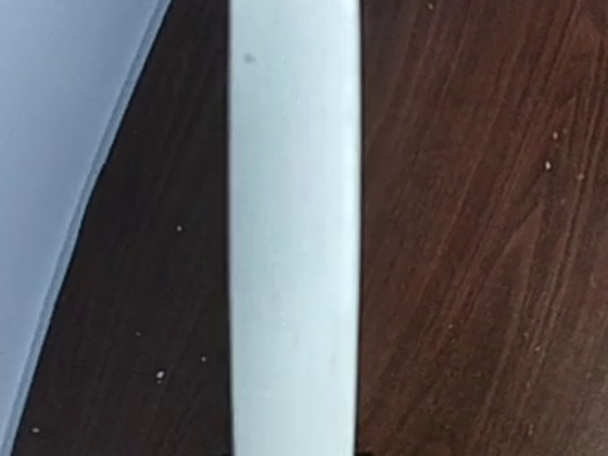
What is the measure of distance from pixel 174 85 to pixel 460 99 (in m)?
0.30

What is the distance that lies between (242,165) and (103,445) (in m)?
0.59

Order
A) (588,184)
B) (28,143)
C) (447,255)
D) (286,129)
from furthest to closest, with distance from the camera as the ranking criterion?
(28,143)
(447,255)
(588,184)
(286,129)

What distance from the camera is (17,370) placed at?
0.67 metres

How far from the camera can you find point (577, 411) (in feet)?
1.24

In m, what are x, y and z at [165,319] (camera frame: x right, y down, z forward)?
(-0.129, 0.087, 0.565)

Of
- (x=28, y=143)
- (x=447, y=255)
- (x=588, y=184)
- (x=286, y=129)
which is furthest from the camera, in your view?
(x=28, y=143)

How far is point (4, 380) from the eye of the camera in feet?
2.17

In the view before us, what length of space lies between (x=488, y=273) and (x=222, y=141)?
0.890 ft

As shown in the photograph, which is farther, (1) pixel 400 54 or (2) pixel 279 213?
(1) pixel 400 54

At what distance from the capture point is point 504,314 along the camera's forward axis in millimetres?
415

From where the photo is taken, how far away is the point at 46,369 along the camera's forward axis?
646 mm

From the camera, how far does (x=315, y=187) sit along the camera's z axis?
0.08 metres

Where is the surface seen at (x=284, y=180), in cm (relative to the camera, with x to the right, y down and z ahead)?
(-0.3, -0.6, 8.1)

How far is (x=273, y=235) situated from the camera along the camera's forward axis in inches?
3.23

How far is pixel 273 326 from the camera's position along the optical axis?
83 millimetres

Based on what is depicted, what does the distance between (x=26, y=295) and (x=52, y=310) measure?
0.03m

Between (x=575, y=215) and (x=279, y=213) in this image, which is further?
(x=575, y=215)

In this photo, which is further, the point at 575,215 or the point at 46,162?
the point at 46,162

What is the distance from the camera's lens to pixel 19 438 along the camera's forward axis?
25.95 inches

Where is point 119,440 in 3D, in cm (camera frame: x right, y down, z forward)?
(-18.1, 21.5, 57.4)
